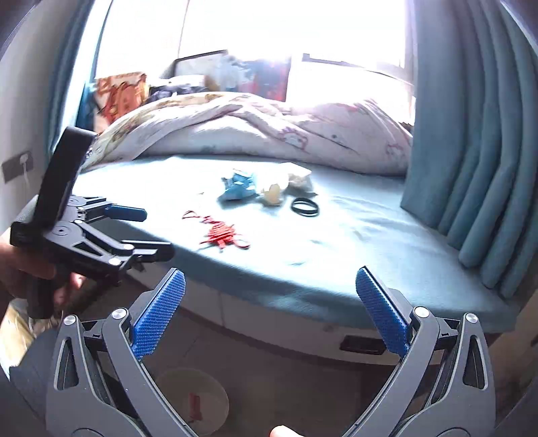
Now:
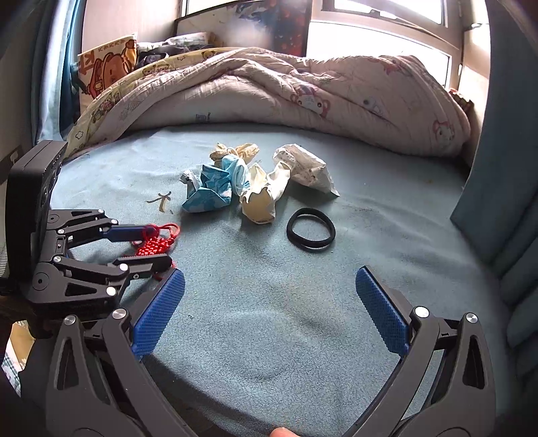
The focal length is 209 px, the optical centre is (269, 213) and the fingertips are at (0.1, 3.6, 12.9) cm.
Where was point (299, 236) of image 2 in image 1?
[299, 208]
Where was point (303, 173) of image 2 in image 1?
[296, 179]
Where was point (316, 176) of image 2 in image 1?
[305, 180]
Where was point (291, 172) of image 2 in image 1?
[289, 179]
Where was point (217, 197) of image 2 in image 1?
[245, 189]
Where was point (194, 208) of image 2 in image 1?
[230, 196]
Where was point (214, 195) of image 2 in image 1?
[243, 188]
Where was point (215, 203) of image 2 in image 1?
[243, 194]
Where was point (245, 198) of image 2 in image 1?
[265, 189]
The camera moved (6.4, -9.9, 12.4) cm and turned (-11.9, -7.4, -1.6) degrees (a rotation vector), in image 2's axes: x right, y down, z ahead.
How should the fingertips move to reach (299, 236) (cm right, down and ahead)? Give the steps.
In image 1: (299, 208)
Lens distortion: small
Corrected for the turn = (299, 208) rotated by (11.9, 7.4, 1.6) degrees = (329, 164)
Parallax in y = 164 − 236 = -72 px
Pixels from centre = 164 − 213 = -49 px
Depth = (focal length × move down − pixels from centre × move ahead) ÷ parallax = (209 × (-9.9) − (-49) × 12.4) ÷ (-72) = (-2069.1 − (-607.6)) ÷ (-72) = -1461.5 ÷ (-72) = 20.3 cm
Right of the camera = (x − centre x) × depth ÷ focal length = (299 − 269) × 20.3 ÷ 209 = 2.9 cm
Down from the camera = (y − centre y) × depth ÷ focal length = (236 − 213) × 20.3 ÷ 209 = 2.2 cm
Offset = (right, down, depth) − fingertips = (2.9, 2.2, 20.3) − (0.1, 3.6, 12.9) = (2.8, -1.4, 7.4) cm
If I closed now, would that point be between the fingertips? no
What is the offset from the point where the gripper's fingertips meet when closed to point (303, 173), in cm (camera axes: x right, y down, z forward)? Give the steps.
In image 1: (296, 179)
Lens distortion: small
Corrected for the turn = (296, 179) rotated by (11.9, 7.4, 1.6) degrees = (328, 132)
Parallax in y = 132 − 173 = -41 px
Pixels from centre = 132 − 213 = -81 px
Depth = (focal length × move down − pixels from centre × move ahead) ÷ parallax = (209 × (-9.9) − (-81) × 12.4) ÷ (-41) = (-2069.1 − (-1004.4)) ÷ (-41) = -1064.7 ÷ (-41) = 26.0 cm
Right of the camera ≈ 4.4 cm
Down from the camera ≈ -5.1 cm
Offset = (right, down, depth) − fingertips = (4.4, -5.1, 26.0) − (0.1, 3.6, 12.9) = (4.3, -8.7, 13.1) cm
If I closed now, would that point be between the fingertips? no
